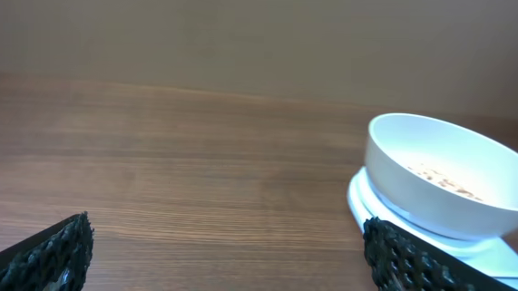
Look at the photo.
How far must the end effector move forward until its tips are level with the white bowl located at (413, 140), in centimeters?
approx. 26.3 centimeters
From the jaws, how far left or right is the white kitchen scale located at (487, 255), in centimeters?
25.3 centimeters to the right
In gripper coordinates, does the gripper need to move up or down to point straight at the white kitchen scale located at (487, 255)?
down
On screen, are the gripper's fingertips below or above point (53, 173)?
below
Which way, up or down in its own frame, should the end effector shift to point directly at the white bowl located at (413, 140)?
down
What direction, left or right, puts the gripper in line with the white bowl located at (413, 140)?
right
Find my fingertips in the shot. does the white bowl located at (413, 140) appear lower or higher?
higher
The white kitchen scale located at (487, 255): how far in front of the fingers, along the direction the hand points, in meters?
approx. 0.136 meters
